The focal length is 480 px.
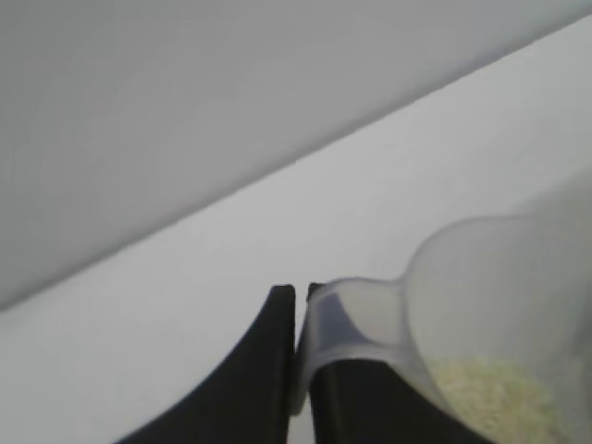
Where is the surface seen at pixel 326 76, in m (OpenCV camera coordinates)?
(0.019, -0.103, 0.371)

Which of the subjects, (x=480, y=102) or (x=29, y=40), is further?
(x=480, y=102)

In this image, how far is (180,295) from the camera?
0.29 meters

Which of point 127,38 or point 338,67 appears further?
point 338,67

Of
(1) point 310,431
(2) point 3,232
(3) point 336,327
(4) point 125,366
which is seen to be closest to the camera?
(3) point 336,327

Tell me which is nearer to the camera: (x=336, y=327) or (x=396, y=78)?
(x=336, y=327)

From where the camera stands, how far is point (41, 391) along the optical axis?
10.44 inches

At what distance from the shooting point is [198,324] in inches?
10.67

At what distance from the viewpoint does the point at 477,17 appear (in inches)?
15.88

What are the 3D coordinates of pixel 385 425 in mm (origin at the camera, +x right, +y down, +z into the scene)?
(11, 29, 63)

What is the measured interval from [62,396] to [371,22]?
0.32m

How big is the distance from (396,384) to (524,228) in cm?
21.2

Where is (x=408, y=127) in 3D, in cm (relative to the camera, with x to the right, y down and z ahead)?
(8.4, -6.5, 37.8)

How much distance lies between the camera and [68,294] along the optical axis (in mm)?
328

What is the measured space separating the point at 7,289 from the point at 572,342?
1.099 feet

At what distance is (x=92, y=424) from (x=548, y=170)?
0.29 metres

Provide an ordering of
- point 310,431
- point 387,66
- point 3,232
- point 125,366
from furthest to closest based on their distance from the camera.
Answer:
point 387,66, point 3,232, point 125,366, point 310,431

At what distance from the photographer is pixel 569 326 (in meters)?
0.21

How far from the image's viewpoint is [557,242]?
245 mm

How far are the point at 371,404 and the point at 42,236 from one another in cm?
31.5

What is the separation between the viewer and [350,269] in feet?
0.89

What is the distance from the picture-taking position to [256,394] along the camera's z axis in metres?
0.07

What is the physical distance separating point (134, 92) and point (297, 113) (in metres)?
0.12
